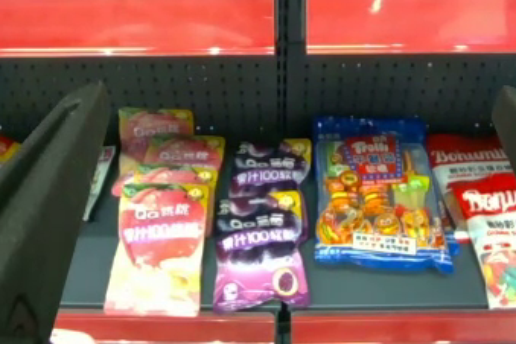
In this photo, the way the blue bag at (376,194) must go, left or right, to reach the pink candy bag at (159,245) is left.
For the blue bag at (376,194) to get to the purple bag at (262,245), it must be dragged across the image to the left.
